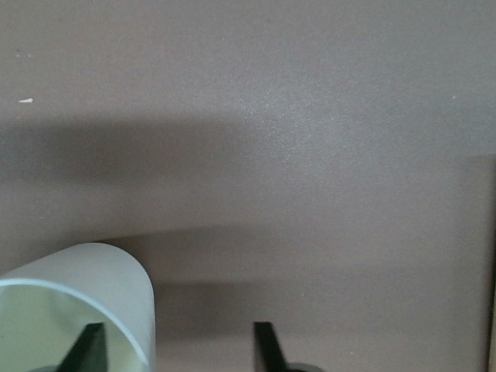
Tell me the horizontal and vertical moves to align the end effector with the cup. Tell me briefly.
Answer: About 3 inches left and 0 inches up.
